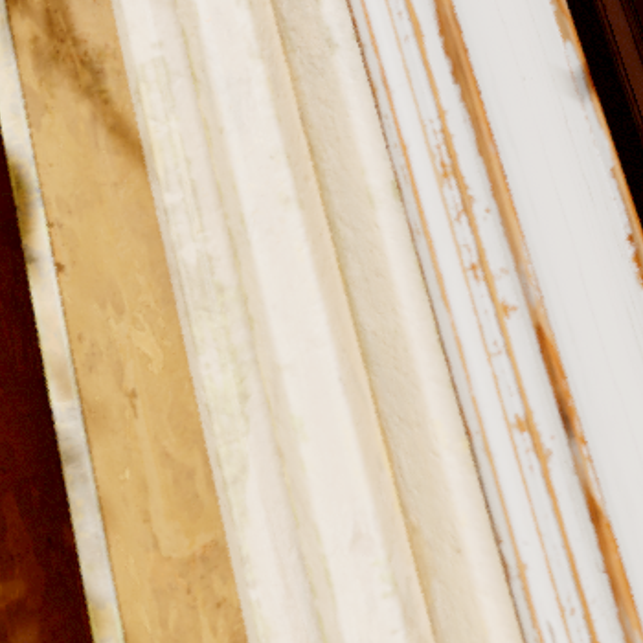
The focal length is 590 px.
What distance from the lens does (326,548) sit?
0.50 metres

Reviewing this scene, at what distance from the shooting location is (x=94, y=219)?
0.59 meters

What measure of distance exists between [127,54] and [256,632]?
1.91ft

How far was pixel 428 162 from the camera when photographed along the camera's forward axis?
1.63ft

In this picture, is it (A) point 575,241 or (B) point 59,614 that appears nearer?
(A) point 575,241

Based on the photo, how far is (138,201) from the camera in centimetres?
60

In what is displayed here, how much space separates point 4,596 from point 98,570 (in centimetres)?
33

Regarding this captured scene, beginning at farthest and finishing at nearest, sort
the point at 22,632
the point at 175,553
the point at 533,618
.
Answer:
1. the point at 22,632
2. the point at 175,553
3. the point at 533,618

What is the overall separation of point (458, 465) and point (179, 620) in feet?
0.97

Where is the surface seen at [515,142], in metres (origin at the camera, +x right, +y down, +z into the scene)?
(0.18, -0.17, 0.53)

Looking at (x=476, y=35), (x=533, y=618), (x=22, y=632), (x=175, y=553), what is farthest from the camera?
(x=22, y=632)

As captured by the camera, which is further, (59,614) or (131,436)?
(59,614)

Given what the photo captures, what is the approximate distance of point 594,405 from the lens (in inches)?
20.7

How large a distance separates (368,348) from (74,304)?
300mm

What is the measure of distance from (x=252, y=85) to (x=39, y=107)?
10.0 inches

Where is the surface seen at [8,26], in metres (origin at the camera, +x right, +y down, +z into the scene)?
(-0.35, -0.33, 0.62)

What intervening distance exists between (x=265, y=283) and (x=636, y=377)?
0.36 m

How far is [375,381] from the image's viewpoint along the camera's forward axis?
60 centimetres

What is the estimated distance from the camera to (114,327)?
0.59 m

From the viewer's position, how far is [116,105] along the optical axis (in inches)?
23.6

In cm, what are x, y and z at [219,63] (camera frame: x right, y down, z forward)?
(-9, -24, 51)

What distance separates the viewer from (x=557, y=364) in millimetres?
495

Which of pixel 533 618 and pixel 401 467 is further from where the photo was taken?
pixel 401 467
